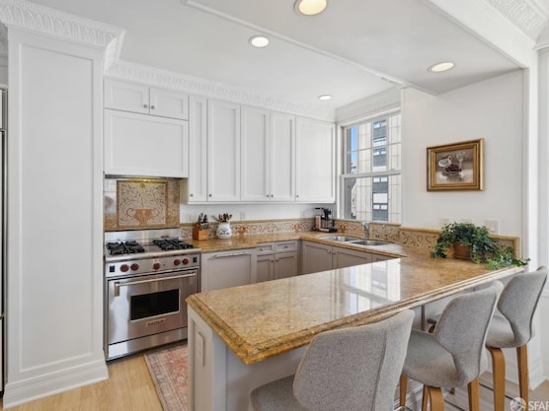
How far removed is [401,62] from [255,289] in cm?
182

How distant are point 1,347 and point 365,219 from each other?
3778 millimetres

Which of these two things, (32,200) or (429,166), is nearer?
(32,200)

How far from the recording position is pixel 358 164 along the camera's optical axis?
4.14 metres

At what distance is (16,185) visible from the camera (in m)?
1.86

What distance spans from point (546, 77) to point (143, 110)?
3.31 metres

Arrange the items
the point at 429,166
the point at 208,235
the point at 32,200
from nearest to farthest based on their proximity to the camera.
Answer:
the point at 32,200, the point at 429,166, the point at 208,235

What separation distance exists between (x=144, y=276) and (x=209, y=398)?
5.37ft

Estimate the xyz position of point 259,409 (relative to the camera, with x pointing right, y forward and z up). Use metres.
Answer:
(-0.06, 1.03, -0.72)

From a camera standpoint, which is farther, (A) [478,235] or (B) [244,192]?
(B) [244,192]

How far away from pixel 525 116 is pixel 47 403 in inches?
155

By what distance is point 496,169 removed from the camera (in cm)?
242

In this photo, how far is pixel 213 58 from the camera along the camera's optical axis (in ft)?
8.66

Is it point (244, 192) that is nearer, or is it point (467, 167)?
point (467, 167)

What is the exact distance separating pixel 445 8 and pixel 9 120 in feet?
8.73

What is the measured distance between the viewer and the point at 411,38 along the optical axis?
1.78 meters

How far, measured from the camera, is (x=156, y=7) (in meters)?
1.90

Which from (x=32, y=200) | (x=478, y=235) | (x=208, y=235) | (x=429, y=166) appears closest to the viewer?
(x=32, y=200)

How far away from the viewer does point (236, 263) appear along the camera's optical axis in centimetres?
302

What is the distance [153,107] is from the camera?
9.30 ft

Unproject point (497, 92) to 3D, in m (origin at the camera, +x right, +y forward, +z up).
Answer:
(1.75, 2.40, 0.89)

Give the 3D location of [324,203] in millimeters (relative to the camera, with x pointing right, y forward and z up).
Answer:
(719, 4325, 28)

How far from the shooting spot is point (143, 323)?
8.26 feet
